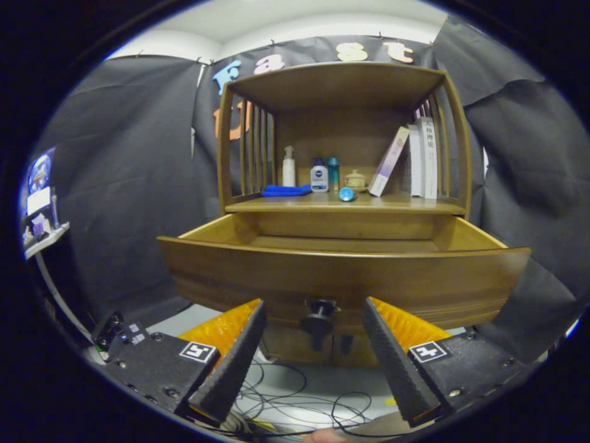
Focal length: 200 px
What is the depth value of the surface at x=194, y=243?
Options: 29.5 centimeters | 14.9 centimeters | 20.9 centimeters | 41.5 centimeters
20.9 centimeters
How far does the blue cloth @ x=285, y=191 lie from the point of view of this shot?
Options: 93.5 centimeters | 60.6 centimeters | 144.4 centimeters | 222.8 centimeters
60.6 centimeters
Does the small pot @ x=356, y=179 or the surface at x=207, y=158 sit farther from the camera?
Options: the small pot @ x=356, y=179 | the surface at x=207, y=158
the surface at x=207, y=158
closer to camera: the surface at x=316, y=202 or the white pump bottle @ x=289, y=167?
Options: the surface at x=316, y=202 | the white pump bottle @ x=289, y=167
the surface at x=316, y=202
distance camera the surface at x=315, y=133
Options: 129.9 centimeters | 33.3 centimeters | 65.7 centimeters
65.7 centimeters
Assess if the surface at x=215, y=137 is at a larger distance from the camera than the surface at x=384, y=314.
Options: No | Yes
Yes
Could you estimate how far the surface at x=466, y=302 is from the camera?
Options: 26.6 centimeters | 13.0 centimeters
13.0 centimeters
